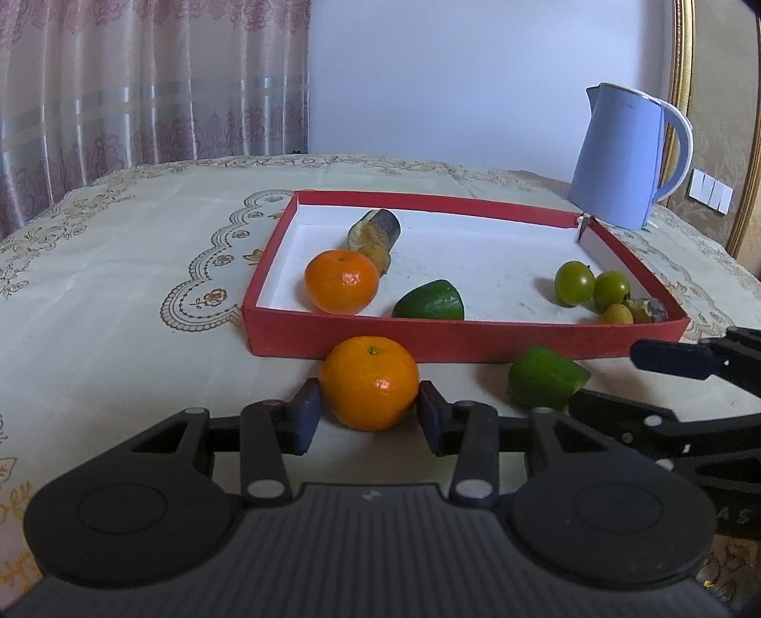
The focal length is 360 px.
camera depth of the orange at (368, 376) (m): 0.130
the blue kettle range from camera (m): 0.434
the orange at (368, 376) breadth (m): 0.037
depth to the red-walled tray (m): 0.305
